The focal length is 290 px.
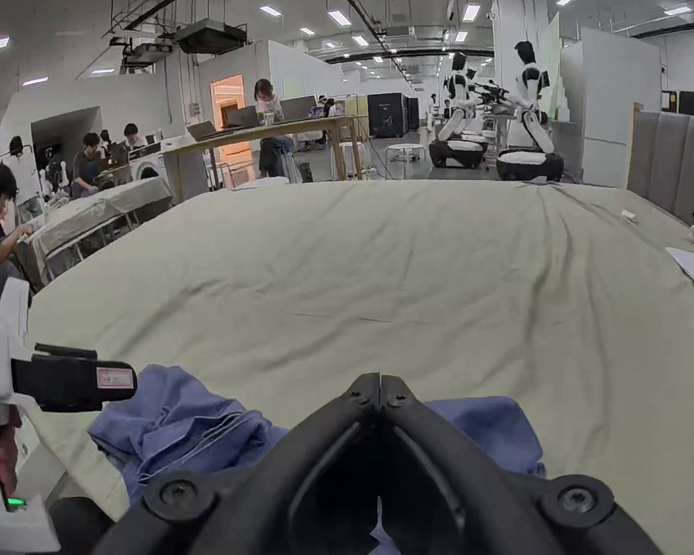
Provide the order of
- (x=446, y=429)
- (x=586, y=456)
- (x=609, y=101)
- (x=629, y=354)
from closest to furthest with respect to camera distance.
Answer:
(x=446, y=429), (x=586, y=456), (x=629, y=354), (x=609, y=101)

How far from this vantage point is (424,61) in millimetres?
5955

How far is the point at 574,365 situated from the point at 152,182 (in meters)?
2.409

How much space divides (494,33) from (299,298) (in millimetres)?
6381

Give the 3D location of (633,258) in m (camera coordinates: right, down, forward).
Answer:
(0.564, -0.022, 0.376)

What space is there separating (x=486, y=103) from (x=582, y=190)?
2596mm

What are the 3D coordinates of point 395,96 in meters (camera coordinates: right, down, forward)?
(1.146, -4.634, 6.354)

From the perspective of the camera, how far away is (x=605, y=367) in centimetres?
22.8

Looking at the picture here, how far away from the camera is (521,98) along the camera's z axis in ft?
6.471

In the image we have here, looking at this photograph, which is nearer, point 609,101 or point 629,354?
point 629,354

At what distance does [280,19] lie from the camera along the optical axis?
17.794 feet

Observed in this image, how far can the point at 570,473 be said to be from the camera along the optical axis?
0.157m

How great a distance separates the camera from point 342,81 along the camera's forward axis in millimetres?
6732

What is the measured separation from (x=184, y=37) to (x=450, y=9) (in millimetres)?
6462

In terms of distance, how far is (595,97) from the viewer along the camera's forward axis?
5.541 feet

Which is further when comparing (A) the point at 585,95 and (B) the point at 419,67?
(B) the point at 419,67

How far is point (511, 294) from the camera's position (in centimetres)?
37.5

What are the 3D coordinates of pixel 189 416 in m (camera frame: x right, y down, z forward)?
(-0.146, 0.127, 0.222)

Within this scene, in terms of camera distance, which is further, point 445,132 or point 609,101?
point 445,132

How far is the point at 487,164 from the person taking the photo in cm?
327.2

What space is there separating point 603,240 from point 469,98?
3.356m

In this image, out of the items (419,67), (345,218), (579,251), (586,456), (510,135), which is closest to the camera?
(586,456)

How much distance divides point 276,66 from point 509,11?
5.338m
